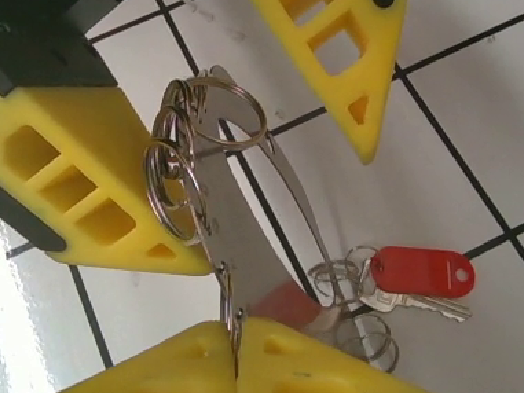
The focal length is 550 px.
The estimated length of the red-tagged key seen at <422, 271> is 0.05m.
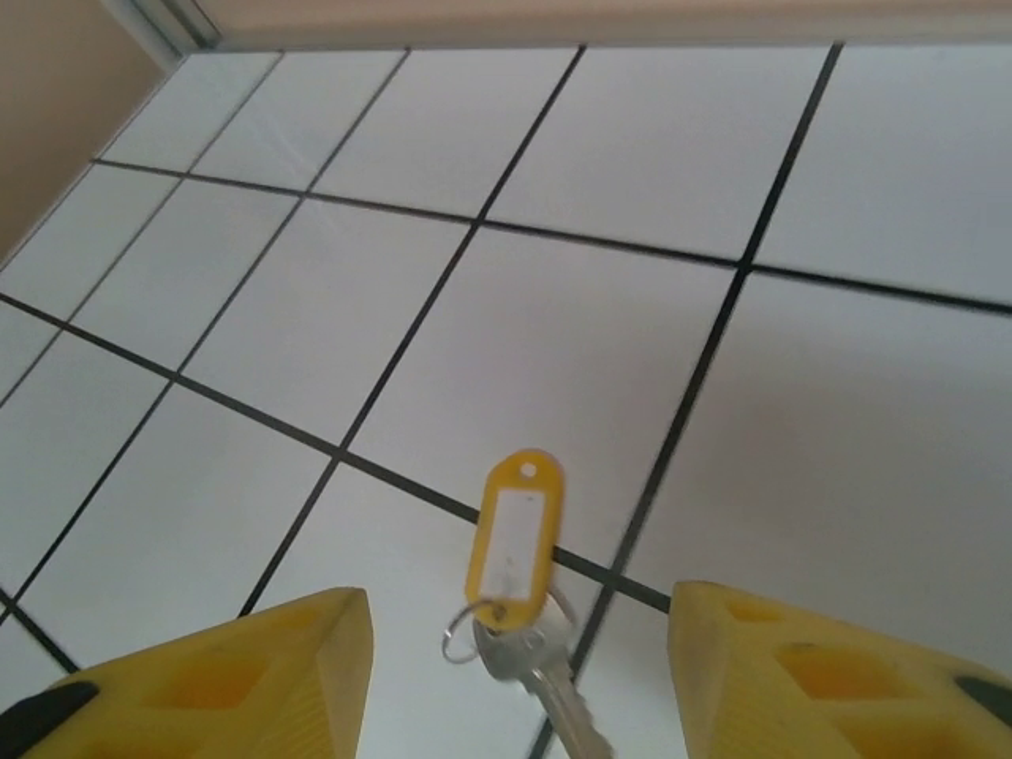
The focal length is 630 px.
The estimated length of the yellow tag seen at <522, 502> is 0.05m.
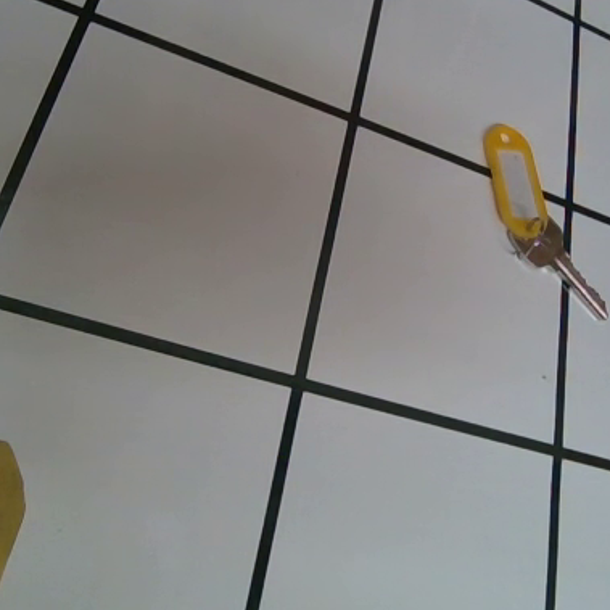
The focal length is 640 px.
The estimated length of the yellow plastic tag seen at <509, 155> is 0.05m.
